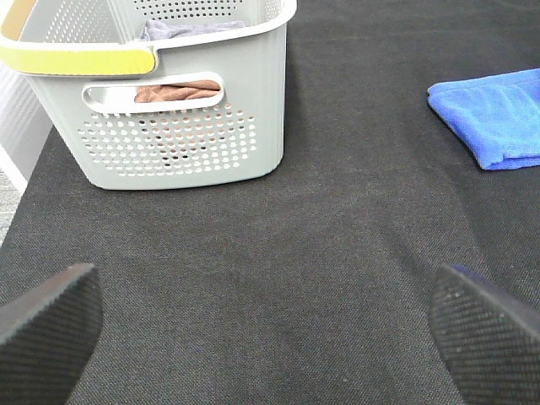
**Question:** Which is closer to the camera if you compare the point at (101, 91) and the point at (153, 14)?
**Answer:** the point at (101, 91)

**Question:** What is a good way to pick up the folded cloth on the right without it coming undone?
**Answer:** Grip all its layers together along a folded edge and lift it slowly.

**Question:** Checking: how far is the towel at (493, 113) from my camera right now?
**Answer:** 465 mm

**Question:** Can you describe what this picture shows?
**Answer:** A light grey perforated basket with a yellow-trimmed rim holds some cloth items on a dark fabric surface, with a folded blue cloth to the right and gripper fingers at the lower corners.

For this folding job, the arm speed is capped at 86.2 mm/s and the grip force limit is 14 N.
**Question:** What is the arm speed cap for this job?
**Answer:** 86.2 mm/s

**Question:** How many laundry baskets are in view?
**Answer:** One basket

